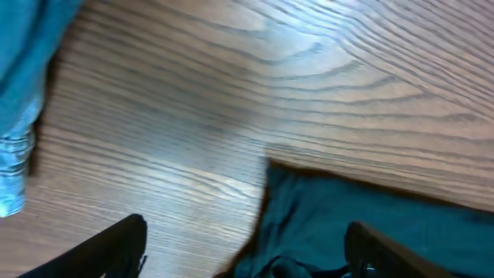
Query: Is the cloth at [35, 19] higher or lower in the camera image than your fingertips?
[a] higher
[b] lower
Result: a
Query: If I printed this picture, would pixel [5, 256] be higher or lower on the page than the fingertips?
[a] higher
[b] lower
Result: b
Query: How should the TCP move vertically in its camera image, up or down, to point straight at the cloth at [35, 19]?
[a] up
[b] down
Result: a
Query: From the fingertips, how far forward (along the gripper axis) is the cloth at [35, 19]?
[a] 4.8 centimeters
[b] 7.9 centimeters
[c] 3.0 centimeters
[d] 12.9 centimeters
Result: a
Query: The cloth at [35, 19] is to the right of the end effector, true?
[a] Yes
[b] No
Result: b
